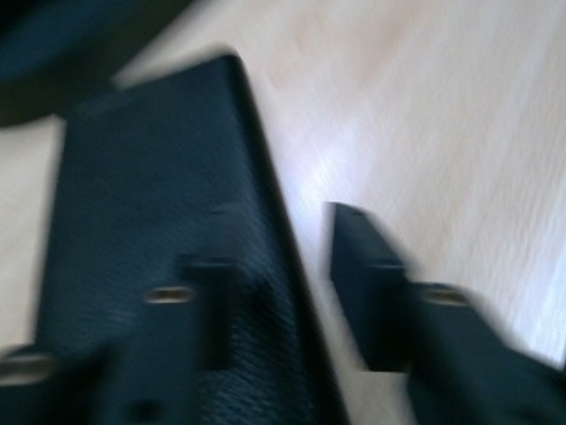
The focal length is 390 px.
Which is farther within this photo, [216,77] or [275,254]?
[216,77]

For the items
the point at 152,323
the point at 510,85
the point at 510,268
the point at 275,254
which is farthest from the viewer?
the point at 510,85

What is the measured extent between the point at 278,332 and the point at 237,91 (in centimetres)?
11.3

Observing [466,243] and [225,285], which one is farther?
[466,243]

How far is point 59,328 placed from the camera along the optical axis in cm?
10.3

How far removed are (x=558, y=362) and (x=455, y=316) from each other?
58mm

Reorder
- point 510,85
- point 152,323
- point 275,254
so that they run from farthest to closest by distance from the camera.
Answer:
point 510,85 → point 275,254 → point 152,323

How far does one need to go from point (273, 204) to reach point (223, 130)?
47mm

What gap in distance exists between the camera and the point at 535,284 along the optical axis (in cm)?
12.0

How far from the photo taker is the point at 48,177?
0.602 ft

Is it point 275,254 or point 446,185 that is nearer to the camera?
point 275,254

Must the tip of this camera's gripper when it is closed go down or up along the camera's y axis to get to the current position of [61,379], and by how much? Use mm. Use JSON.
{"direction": "down", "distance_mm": 17}

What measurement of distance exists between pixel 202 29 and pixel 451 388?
233 mm

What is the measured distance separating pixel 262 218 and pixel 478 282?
0.069 m

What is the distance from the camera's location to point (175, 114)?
164 mm

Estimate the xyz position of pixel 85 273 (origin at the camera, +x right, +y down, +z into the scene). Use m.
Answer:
(-0.064, 0.020, 0.118)

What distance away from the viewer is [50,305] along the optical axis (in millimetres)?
112

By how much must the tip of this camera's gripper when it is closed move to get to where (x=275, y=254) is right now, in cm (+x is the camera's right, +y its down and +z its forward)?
(-0.1, 0.3, -1.2)

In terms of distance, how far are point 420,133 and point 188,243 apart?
0.102 m

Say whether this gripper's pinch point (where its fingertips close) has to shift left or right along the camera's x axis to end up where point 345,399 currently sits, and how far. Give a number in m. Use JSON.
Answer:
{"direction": "right", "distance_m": 0.018}

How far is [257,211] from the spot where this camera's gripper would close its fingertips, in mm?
10

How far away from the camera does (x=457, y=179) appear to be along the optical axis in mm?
144

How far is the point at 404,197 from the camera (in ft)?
0.471

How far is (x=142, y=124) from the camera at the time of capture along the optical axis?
16.5cm

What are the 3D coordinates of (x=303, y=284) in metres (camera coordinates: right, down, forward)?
(0.005, 0.019, 0.102)

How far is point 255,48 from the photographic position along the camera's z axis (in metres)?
0.209

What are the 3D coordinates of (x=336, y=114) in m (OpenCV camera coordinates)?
(0.023, -0.043, 0.172)
